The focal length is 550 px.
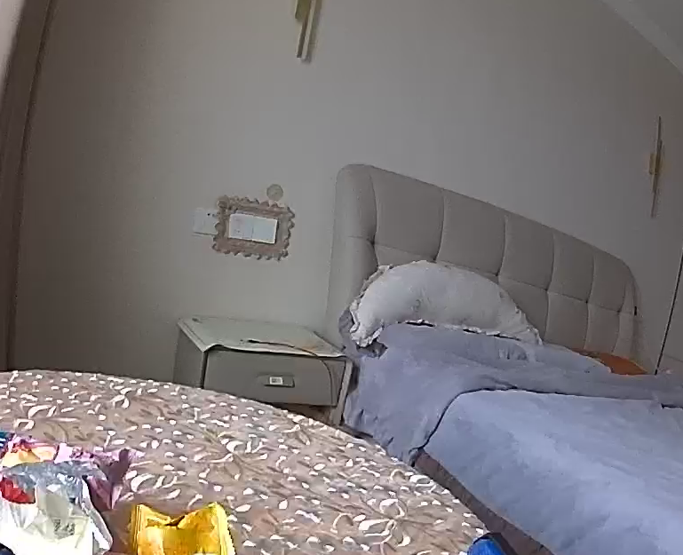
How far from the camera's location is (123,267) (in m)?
1.662

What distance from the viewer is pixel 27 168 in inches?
57.91

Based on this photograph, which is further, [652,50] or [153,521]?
[652,50]

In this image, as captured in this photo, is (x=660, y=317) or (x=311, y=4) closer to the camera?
(x=311, y=4)

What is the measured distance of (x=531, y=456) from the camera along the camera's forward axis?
105.4 cm

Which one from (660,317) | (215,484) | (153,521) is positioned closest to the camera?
(153,521)

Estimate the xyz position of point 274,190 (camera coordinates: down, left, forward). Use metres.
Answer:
(-0.303, 0.221, 1.871)

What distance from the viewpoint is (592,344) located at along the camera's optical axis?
8.386 ft

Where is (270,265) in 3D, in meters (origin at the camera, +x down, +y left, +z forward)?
(-0.041, 0.245, 1.901)

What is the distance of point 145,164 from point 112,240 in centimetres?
26.6

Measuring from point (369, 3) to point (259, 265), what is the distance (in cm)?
111.2

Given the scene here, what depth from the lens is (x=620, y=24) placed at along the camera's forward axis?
2639 millimetres

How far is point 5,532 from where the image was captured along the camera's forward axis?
0.275 metres

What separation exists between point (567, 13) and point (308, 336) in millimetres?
2158

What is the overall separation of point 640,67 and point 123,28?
2.789 m

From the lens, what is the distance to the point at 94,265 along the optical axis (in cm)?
161.8

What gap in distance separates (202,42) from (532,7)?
1602 millimetres

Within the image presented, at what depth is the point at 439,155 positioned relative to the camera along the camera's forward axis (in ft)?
7.060

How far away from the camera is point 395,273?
1825 mm

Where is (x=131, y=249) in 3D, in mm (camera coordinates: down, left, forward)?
(-105, 663, 1670)

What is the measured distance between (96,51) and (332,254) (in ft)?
3.524

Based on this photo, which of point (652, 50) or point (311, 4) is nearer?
point (311, 4)

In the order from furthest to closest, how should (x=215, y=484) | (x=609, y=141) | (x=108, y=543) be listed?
(x=609, y=141) > (x=215, y=484) > (x=108, y=543)
